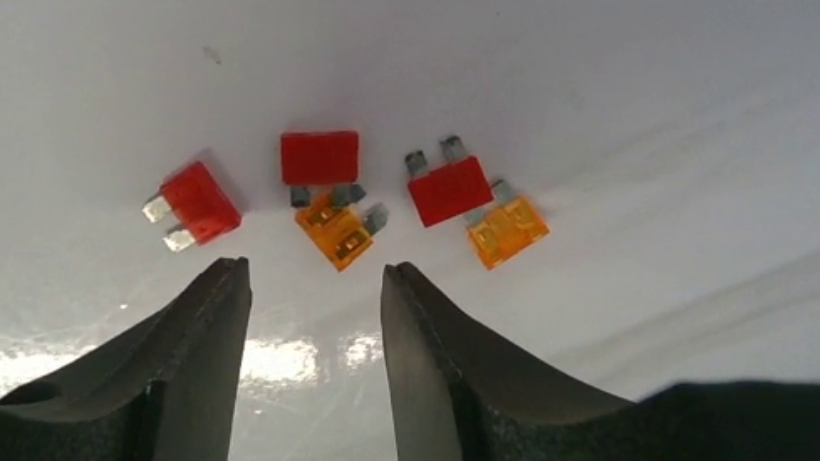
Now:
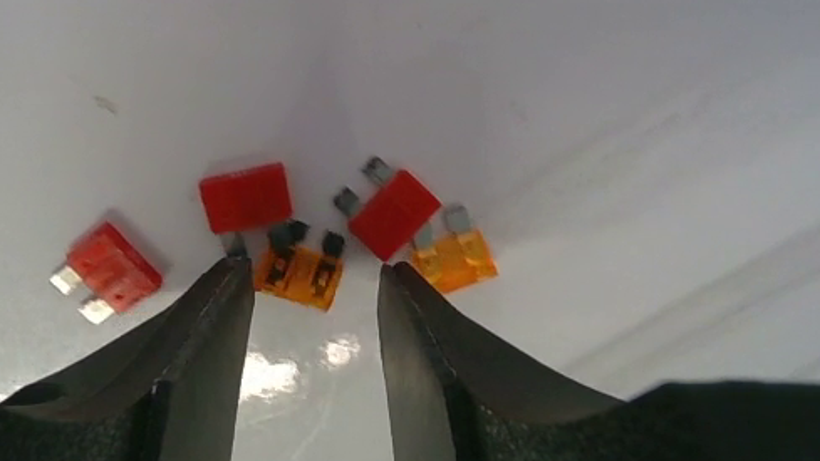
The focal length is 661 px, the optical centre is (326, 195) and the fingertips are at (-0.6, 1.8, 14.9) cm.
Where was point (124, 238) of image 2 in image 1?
[212, 178]
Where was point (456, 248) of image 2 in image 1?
[505, 217]
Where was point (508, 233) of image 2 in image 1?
[556, 212]
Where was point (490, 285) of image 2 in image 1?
[541, 248]
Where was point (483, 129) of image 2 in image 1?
[541, 116]
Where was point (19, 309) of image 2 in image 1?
[112, 230]
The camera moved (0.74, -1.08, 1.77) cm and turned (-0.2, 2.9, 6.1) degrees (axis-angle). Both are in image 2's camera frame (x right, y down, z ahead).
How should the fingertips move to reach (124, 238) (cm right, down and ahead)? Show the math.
Match in image 1: (212, 178)
Lens distortion: small
Without the rotation = (212, 178) rotated by (0.2, -2.9, -6.1) degrees = (176, 190)
Shift in x = 176 - 124 = 52 px
Pixels from centre = 176 - 326 = -150 px
Depth = (focal length · move right - pixels from centre · move ahead) / shift = (661 · 0.74 - (-150) · 1.77) / 52 = (489.14 - (-265.5)) / 52 = 754.64 / 52 = 14.5 cm
Right of the camera = (x - centre x) · depth / focal length = (124 - 326) · 14.5 / 661 = -4.4 cm
Down from the camera = (y - centre y) · depth / focal length = (238 - 195) · 14.5 / 661 = 0.9 cm
Offset = (right, down, depth) - fingertips = (-4.4, 0.9, 14.5) - (-0.6, 1.8, 14.9) = (-3.8, -0.9, -0.4) cm
Between the fingers? maybe
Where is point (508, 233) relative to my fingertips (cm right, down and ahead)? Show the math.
Match in image 1: (556, 212)
Lens distortion: small
Without the rotation = (556, 212) rotated by (0.2, -2.9, -6.1) degrees = (520, 187)
Shift in y = 187 - 233 = -46 px
Pixels from centre = 187 - 195 = -8 px
Depth = (focal length · move down - pixels from centre · move ahead) / shift = (661 · (-1.08) - (-8) · 1.77) / (-46) = (-713.88 - (-14.16)) / (-46) = -699.72 / (-46) = 15.2 cm
Right of the camera = (x - centre x) · depth / focal length = (508 - 326) · 15.2 / 661 = 4.2 cm
Down from the camera = (y - centre y) · depth / focal length = (233 - 195) · 15.2 / 661 = 0.9 cm
Offset = (right, down, depth) - fingertips = (4.2, 0.9, 15.2) - (-0.6, 1.8, 14.9) = (4.8, -0.9, 0.3) cm
Between the fingers? maybe
